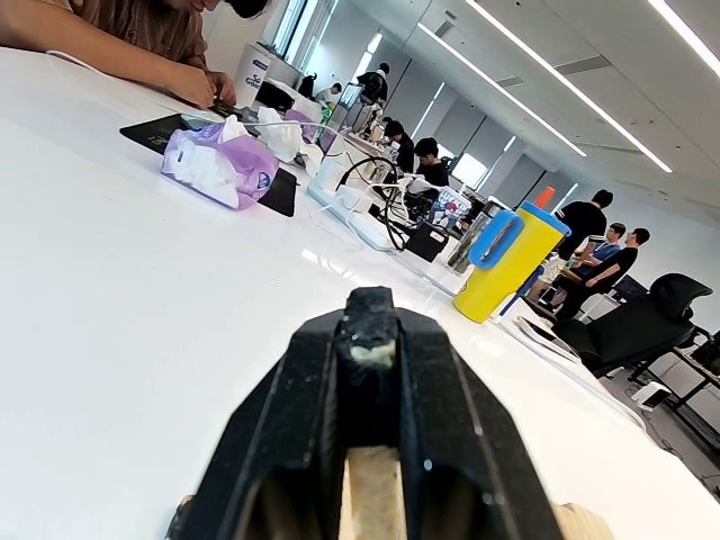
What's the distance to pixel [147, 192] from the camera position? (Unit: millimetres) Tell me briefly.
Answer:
The camera sees pixel [147, 192] at a depth of 357 mm.
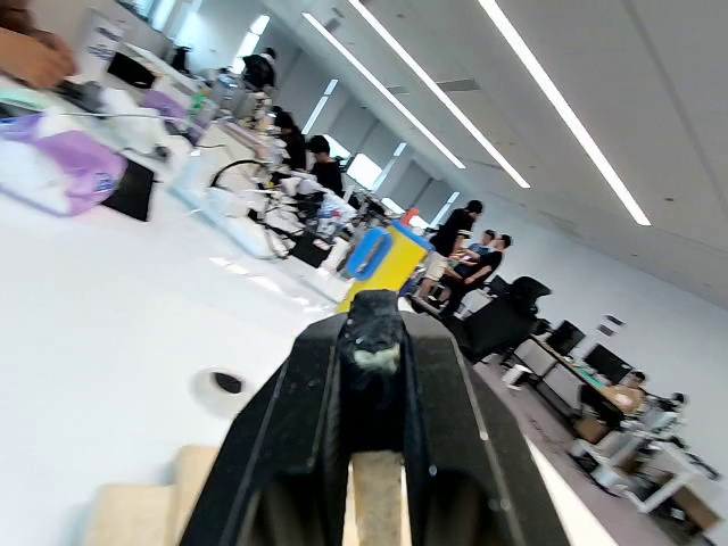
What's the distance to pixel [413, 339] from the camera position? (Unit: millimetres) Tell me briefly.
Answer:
The camera sees pixel [413, 339] at a depth of 70 mm.
